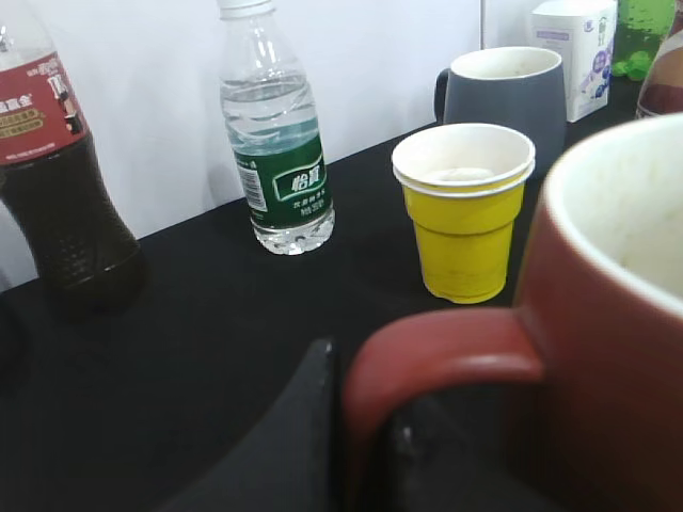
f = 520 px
Can you tell how far pixel [218, 180] is from the camera (cm)? Roughly is fine.
44 cm
Tell me the distance from the camera to pixel [206, 81]. Measure in cm. Roughly is fine.
40 cm
If I'm looking through this camera, how far away is pixel [53, 275] (cm)? Roughly is fine.
32 cm
What is the depth value of pixel [310, 102] (cm)? Roughly is fine.
33 cm
Can you tell how far pixel [223, 201] is from the camera (cm)? Roughly is fine.
45 cm
Roughly how far is pixel [223, 201] from pixel [310, 102] in the actual scene (cm)? Roughly is fine.
15 cm
